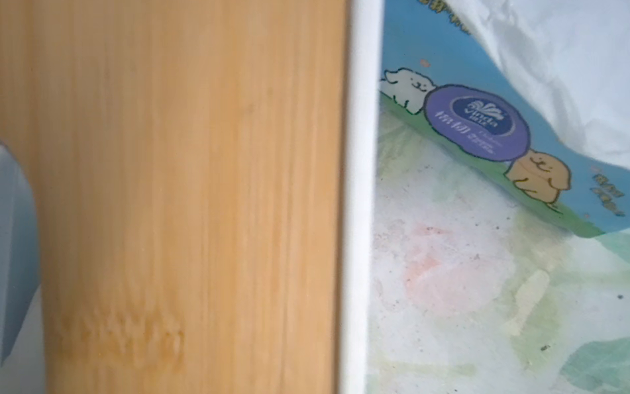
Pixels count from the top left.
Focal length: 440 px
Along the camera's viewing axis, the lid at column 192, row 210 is 5.6cm out.
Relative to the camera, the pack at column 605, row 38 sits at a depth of 15.3cm.
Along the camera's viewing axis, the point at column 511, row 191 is 22.4cm out.
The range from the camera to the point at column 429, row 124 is 22.0cm.
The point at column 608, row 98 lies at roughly 14.9cm from the camera.
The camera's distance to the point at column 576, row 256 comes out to 22.8cm.
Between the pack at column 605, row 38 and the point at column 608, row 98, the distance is 1.5cm.
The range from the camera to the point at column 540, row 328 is 22.0cm.
